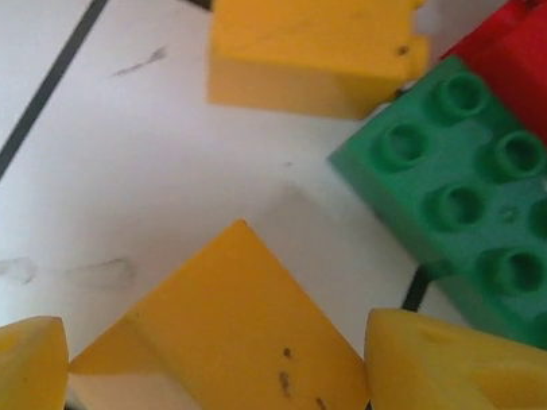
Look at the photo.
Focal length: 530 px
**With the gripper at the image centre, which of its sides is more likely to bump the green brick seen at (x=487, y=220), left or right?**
right

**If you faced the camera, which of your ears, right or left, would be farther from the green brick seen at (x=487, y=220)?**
right

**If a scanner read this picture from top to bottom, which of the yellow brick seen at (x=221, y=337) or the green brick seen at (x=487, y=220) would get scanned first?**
the green brick

